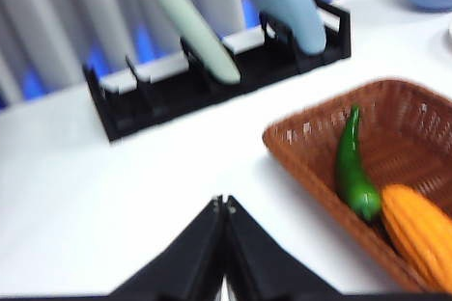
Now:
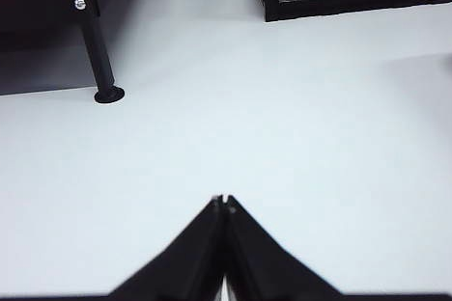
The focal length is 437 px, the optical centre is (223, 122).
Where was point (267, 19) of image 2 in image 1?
[110, 139]
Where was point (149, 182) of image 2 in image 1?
out of view
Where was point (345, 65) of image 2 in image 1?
[179, 186]
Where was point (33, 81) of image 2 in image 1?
out of view
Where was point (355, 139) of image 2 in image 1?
hidden
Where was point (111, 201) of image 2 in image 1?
out of view
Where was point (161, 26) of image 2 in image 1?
[11, 167]
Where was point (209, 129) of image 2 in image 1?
hidden
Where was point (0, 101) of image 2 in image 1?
out of view
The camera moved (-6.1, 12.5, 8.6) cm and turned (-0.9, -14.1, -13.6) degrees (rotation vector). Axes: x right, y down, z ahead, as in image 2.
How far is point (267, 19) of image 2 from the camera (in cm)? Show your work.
In image 1: (110, 139)
Lens distortion: small
Without the rotation = (110, 139) rotated by (0.9, 14.1, 13.6) degrees = (219, 118)
Disparity in y = 118 − 19 = 99 px
Pixels from centre = 118 − 122 = -4 px
Depth = (focal length × move down − pixels from centre × move ahead) / disparity = (437 × 12.5 − (-4) × 8.6) / 99 = (5462.5 − (-34.4)) / 99 = 5496.9 / 99 = 55.5 cm
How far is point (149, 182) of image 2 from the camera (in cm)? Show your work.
In image 1: out of view, so can't triangulate
Depth by eye ≈ 30.5 cm
